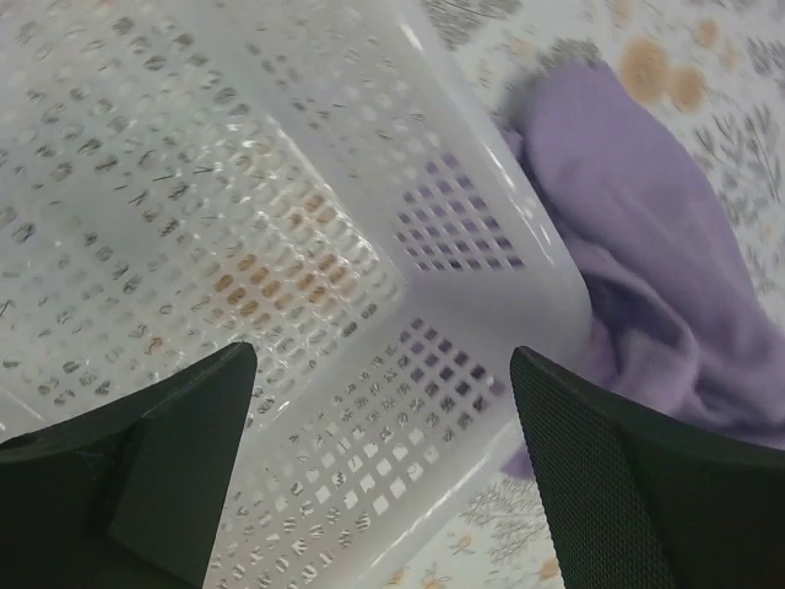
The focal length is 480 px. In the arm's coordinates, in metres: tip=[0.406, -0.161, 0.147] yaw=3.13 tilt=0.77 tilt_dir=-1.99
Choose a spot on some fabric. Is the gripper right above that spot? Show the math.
Fabric: pixel (685, 342)
Spot straight below the gripper: (297, 292)
Offset right in the image ≈ 0.151 m
Offset up in the image ≈ -0.012 m
Image right, in the arm's axes = (cos(yaw), sin(yaw)) = (cos(3.13), sin(3.13)) = (-1.000, 0.012)
Image up, in the arm's axes = (-sin(yaw), cos(yaw)) = (-0.012, -1.000)
Move = offset right · image right + offset up · image up = 0.151 · (-1.000, 0.012) + (-0.012) · (-0.012, -1.000) = (-0.151, 0.014) m
New position = tip + move = (0.406, -0.161) + (-0.151, 0.014) = (0.255, -0.147) m
Length of the move = √((-0.151)² + 0.014²) = 0.152 m
Lined up (within 0.02 m)? 0.152 ≥ 0.02, so no
